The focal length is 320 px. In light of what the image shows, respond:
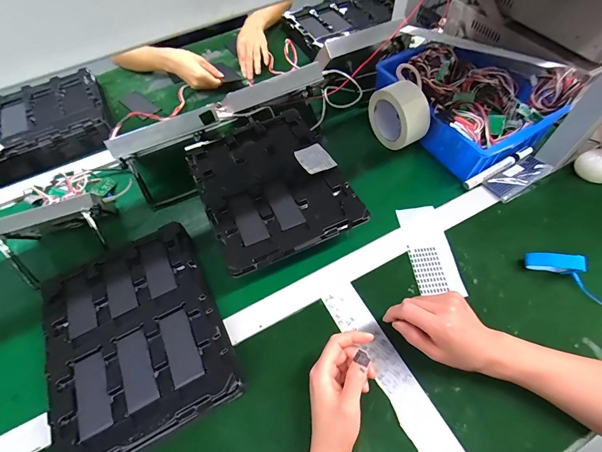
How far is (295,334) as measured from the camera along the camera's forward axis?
0.45 meters

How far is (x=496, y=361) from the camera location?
1.207 feet

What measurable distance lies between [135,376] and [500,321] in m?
0.49

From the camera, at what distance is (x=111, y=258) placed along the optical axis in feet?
1.58

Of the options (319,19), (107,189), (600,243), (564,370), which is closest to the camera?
(564,370)

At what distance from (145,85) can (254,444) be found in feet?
2.62

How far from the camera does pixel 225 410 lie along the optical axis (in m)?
0.40

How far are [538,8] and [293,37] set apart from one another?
53.0cm

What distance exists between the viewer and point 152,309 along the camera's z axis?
0.44 meters

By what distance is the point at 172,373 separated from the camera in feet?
1.30

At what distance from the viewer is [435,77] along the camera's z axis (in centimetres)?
59.3

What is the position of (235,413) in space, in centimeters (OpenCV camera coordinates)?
(-8.2, 23.6, 40.1)

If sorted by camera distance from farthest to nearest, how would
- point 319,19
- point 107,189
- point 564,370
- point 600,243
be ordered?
point 319,19 > point 107,189 > point 600,243 > point 564,370

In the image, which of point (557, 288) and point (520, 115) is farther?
point (520, 115)

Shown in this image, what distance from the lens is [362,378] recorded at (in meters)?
0.33

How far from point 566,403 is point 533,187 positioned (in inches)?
13.33

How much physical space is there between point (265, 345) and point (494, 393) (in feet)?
0.98

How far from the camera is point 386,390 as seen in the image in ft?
1.34

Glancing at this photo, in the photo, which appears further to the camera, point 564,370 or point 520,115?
point 520,115

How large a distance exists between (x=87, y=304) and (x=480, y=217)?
2.041ft

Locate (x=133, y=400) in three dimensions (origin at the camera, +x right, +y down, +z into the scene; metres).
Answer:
(-0.202, 0.210, 0.384)

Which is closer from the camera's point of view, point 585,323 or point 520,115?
point 585,323

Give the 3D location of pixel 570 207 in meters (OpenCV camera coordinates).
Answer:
(0.450, -0.031, 0.534)
